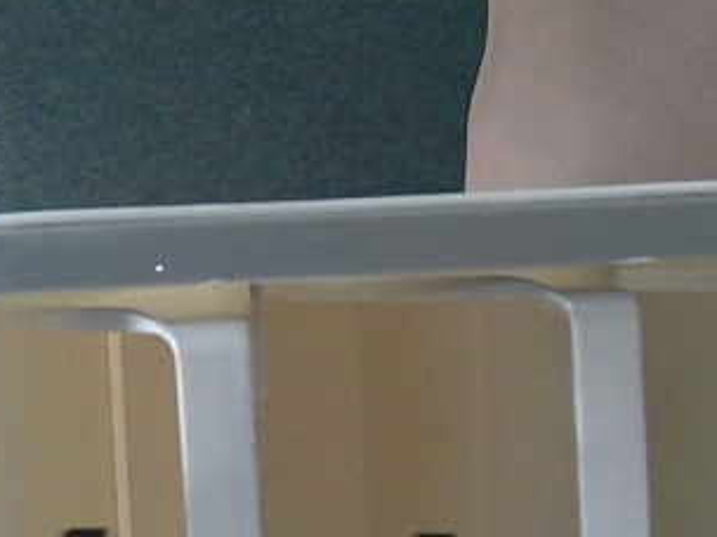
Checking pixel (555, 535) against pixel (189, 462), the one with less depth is pixel (189, 462).
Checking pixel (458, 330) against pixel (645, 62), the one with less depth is pixel (458, 330).
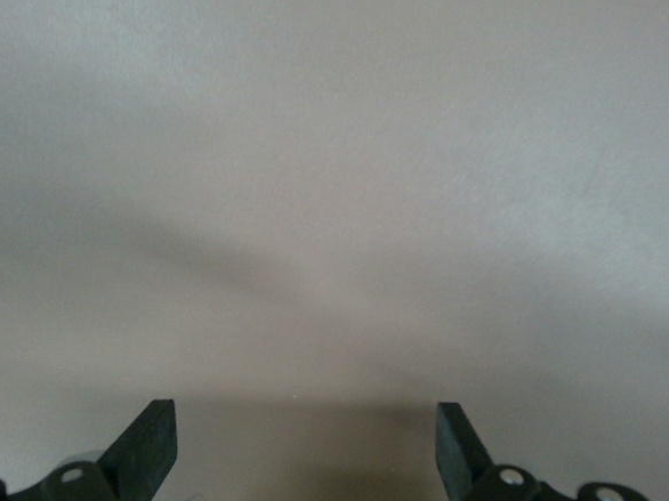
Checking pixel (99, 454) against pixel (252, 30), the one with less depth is pixel (252, 30).
